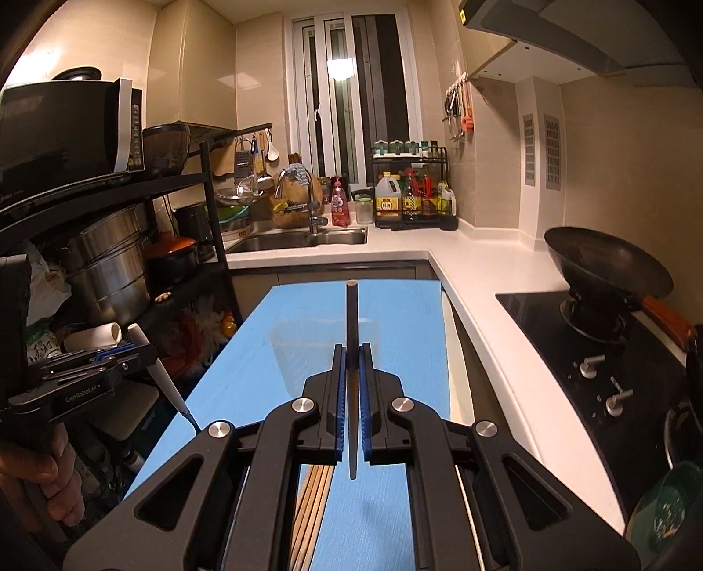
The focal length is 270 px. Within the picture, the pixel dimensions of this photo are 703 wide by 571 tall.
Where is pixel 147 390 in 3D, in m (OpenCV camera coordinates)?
(-0.639, 0.322, 0.625)

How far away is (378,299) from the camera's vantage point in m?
0.719

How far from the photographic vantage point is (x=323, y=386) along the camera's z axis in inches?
3.63

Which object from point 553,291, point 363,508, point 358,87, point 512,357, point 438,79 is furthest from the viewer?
point 358,87

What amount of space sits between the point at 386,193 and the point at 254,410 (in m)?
1.143

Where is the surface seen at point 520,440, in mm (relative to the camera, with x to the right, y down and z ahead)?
(226, 204, 264)

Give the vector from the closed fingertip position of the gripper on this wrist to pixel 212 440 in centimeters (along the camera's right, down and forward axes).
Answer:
(-3.9, 0.6, -7.0)

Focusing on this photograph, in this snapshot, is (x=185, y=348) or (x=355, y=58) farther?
(x=355, y=58)

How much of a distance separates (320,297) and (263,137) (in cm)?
112.5

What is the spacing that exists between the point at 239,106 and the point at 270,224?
78.3cm

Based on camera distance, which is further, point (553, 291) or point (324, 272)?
point (324, 272)

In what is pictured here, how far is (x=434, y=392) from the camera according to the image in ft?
1.374

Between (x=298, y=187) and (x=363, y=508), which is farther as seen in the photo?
(x=298, y=187)

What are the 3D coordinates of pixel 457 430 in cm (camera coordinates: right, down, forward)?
(3.3, 4.4, 7.0)

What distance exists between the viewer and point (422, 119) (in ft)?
4.135

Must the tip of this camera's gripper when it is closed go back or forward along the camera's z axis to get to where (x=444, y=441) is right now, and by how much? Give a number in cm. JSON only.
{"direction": "back", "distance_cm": 6.8}

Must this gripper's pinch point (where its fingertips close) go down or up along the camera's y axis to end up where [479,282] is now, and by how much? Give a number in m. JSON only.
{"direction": "up", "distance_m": 0.050}

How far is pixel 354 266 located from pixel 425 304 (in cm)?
38.9

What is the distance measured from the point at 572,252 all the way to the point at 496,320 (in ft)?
0.981

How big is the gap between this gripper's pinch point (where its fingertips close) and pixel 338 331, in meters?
0.228

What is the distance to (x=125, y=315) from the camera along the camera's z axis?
1.860ft

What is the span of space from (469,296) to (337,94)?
1.397 metres

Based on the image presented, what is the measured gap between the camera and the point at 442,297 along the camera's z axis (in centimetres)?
72.9

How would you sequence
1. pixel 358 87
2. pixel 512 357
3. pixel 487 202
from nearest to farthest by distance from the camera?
pixel 512 357 → pixel 487 202 → pixel 358 87

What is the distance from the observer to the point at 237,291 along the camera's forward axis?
3.581 ft

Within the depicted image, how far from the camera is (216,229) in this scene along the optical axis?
0.942m

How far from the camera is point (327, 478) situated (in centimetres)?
29.0
